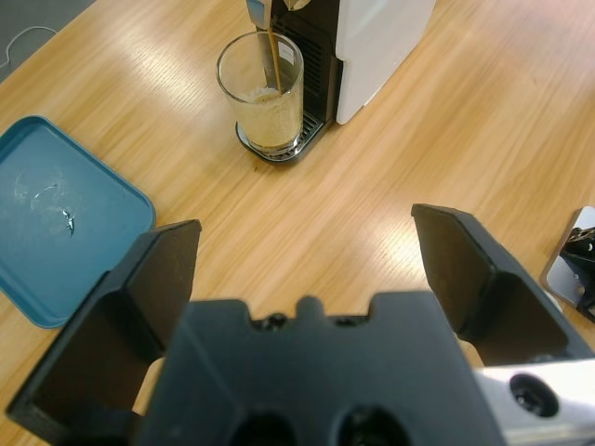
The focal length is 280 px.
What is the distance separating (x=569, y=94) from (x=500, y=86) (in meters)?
0.094

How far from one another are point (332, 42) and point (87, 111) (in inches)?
12.69

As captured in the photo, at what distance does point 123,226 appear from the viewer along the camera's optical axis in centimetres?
30.5

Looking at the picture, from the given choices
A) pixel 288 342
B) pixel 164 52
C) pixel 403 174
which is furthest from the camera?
pixel 164 52

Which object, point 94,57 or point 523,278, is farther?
point 94,57

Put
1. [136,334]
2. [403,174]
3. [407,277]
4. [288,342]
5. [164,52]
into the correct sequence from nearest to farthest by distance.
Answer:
[288,342] < [136,334] < [407,277] < [403,174] < [164,52]

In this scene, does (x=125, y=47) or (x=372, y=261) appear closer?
(x=372, y=261)

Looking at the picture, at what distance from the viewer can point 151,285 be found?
8.3 cm

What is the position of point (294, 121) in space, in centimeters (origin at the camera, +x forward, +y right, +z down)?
(26.2, -0.9, -11.4)

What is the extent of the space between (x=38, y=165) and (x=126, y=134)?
110 millimetres

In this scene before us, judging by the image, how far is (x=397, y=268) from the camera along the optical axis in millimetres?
294

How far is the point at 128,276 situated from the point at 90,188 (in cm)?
32.0

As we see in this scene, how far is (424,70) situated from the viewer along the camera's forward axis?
35.3 cm

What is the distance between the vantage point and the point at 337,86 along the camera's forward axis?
26.6 centimetres

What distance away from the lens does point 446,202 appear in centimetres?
31.1

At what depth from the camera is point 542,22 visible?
37.2cm

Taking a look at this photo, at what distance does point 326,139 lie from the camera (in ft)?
1.087

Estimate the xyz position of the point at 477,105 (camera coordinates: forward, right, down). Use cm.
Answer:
(34.1, 21.5, -16.8)

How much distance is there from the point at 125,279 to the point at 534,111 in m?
0.459

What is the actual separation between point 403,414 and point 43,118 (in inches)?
18.66

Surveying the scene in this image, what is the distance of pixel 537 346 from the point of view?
0.209 ft

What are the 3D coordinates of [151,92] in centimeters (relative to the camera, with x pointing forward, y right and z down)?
(34.9, -19.4, -18.9)

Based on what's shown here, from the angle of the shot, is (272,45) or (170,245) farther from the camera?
(272,45)
